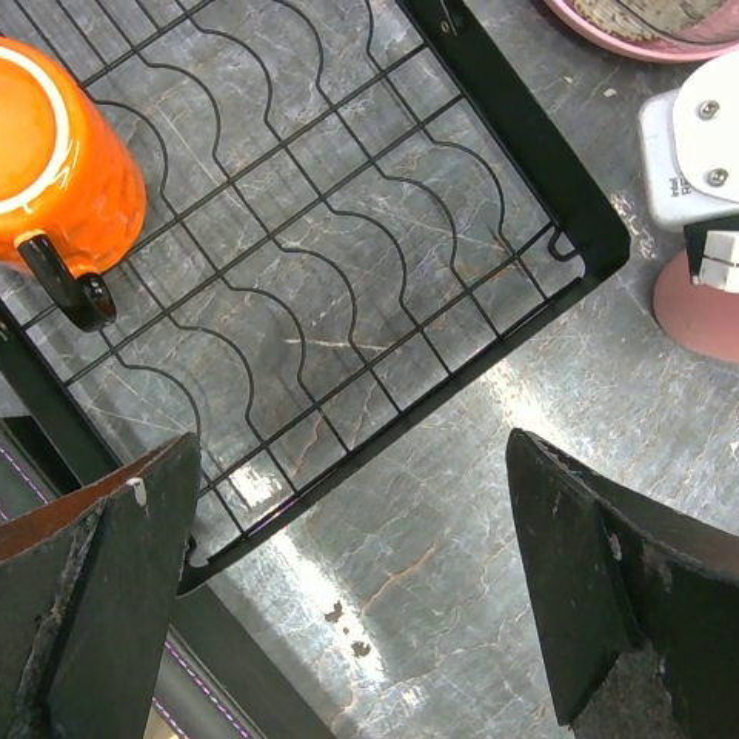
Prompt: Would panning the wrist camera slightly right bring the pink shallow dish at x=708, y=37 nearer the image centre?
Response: yes

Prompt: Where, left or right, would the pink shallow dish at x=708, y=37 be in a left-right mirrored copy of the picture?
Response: left

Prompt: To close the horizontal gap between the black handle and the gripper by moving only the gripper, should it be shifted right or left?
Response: left

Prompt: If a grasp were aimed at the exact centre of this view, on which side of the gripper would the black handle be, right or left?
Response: left

